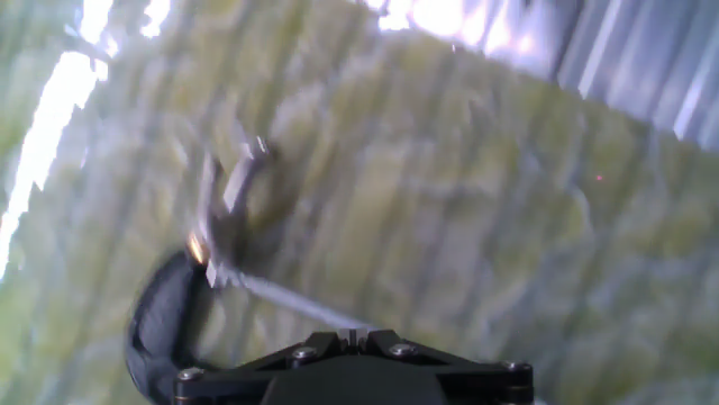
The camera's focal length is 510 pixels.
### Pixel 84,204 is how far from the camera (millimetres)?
Around 392 millimetres.

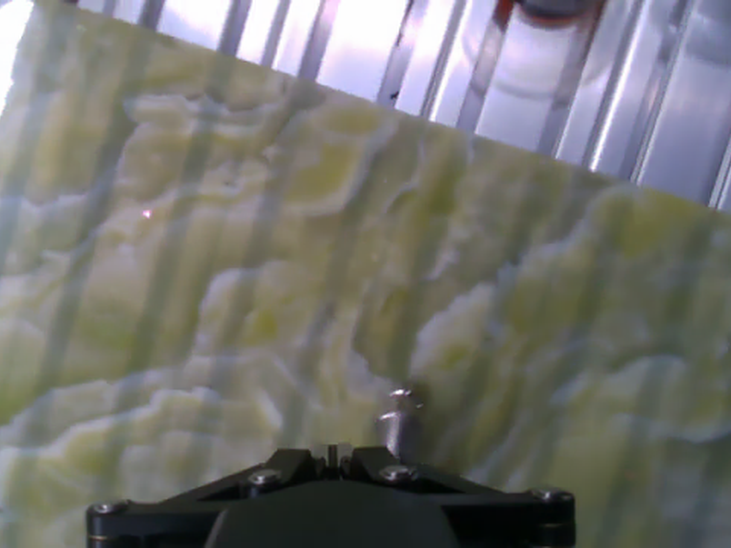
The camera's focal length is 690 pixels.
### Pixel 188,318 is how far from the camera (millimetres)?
Around 324 millimetres.

